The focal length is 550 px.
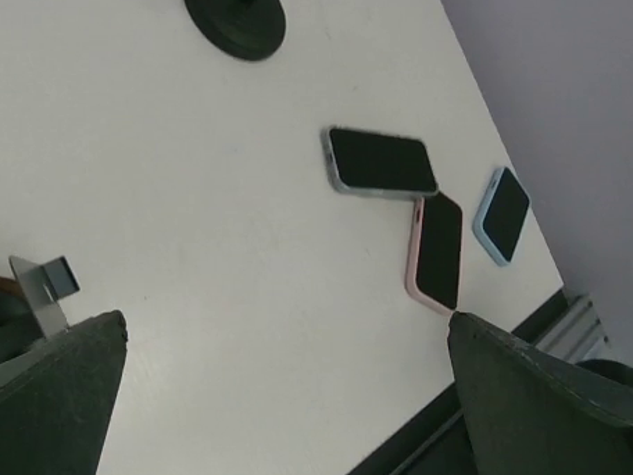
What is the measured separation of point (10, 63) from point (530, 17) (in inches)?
27.79

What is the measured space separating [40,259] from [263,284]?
0.596 ft

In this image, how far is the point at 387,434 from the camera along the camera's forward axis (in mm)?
511

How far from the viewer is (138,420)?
0.37 m

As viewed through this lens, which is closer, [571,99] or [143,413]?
[143,413]

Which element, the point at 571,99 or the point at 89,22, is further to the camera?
the point at 571,99

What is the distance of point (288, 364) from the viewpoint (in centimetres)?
46.2

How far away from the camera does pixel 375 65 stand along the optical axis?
0.68 meters

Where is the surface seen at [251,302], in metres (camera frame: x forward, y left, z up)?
(0.458, 0.055, -0.055)

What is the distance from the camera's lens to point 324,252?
1.734ft

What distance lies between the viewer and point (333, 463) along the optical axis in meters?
0.46

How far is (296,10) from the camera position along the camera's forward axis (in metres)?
0.61

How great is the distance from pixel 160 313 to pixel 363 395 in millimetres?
211

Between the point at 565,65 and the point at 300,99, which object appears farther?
the point at 565,65

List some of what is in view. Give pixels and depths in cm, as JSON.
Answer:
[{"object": "blue-cased phone", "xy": [501, 213], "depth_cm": 74.6}, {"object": "pink-cased phone", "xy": [436, 252], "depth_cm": 62.7}]

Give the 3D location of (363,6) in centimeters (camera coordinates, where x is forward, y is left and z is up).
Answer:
(70.3, -5.8, 29.2)

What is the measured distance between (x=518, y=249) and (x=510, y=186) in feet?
0.29

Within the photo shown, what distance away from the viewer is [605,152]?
2.593 feet
